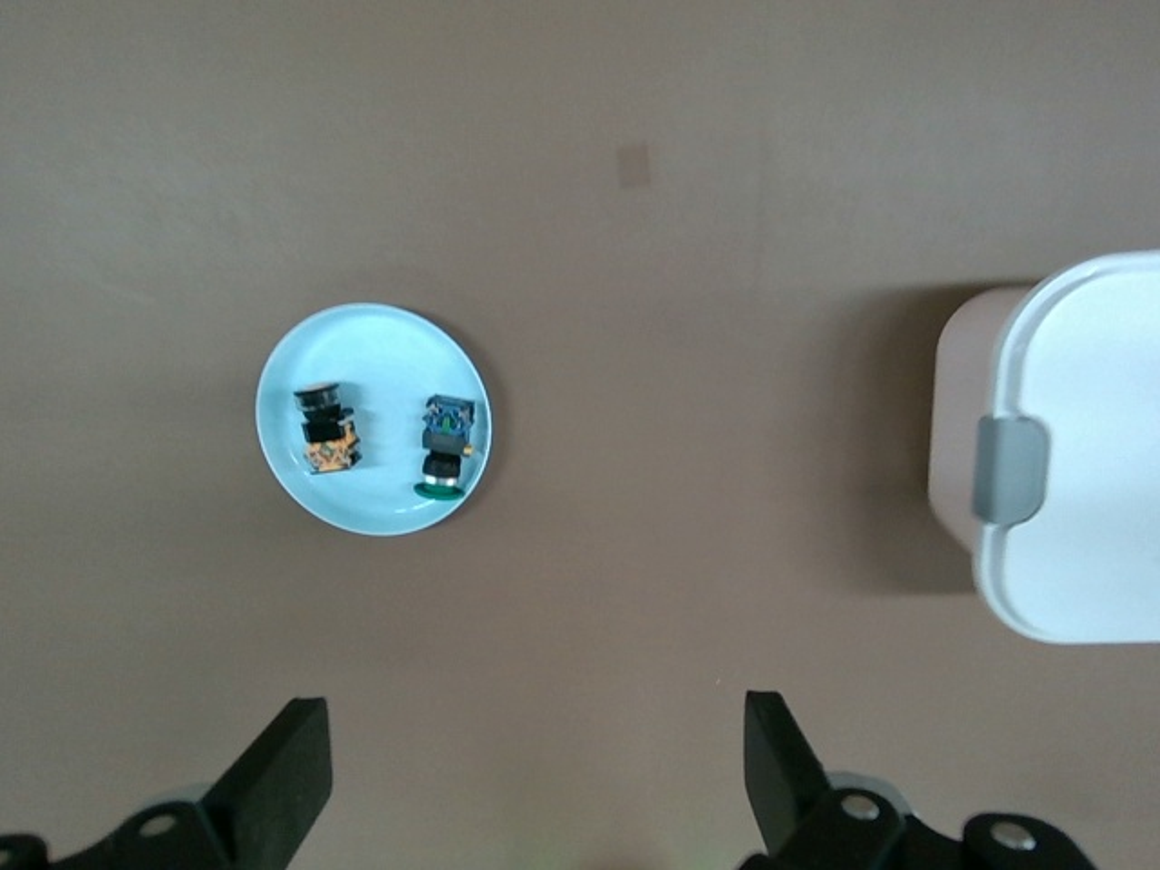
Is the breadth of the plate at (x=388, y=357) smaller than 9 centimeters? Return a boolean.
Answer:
False
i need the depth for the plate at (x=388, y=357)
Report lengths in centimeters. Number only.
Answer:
55.1
